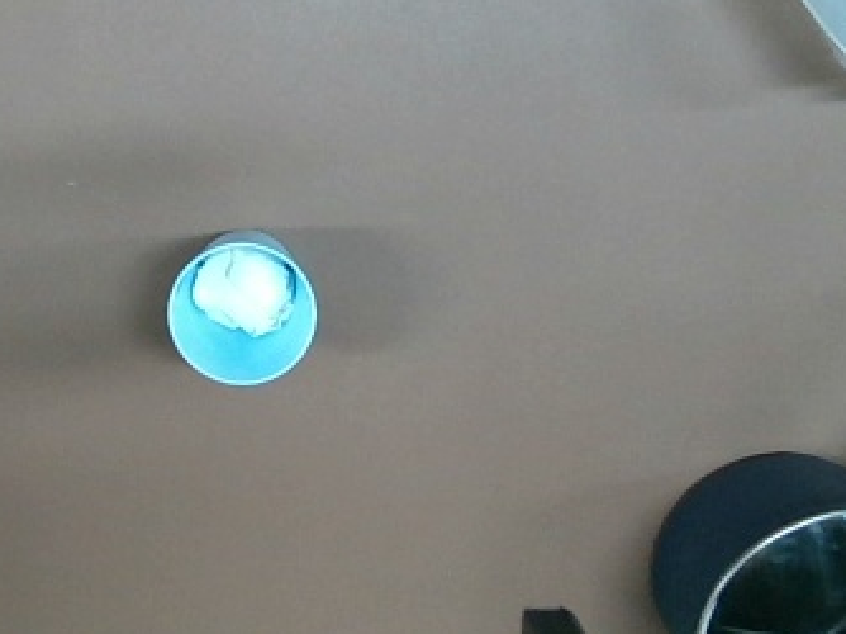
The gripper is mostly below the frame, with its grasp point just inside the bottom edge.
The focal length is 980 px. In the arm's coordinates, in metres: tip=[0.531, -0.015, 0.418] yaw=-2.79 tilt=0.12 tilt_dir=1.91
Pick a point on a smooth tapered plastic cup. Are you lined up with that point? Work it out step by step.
Smooth tapered plastic cup: pixel (226, 353)
Going straight down, the gripper lands at: (276, 199)
Error right in the picture ≈ -0.028 m
Error up in the picture ≈ -0.080 m
Picture right, in the arm's axes = (cos(yaw), sin(yaw)) = (cos(-2.79), sin(-2.79)) = (-0.939, -0.344)
Picture up, in the arm's axes = (-sin(yaw), cos(yaw)) = (0.344, -0.939)
Move = error right · picture right + error up · picture up = -0.028 · (-0.939, -0.344) + (-0.080) · (0.344, -0.939) = (-0.001, 0.085) m
New position = tip + move = (0.531, -0.015) + (-0.001, 0.085) = (0.530, 0.070) m
Length of the move = √((-0.001)² + 0.085²) = 0.085 m
Lined up (within 0.02 m)? 0.085 ≥ 0.02, so no
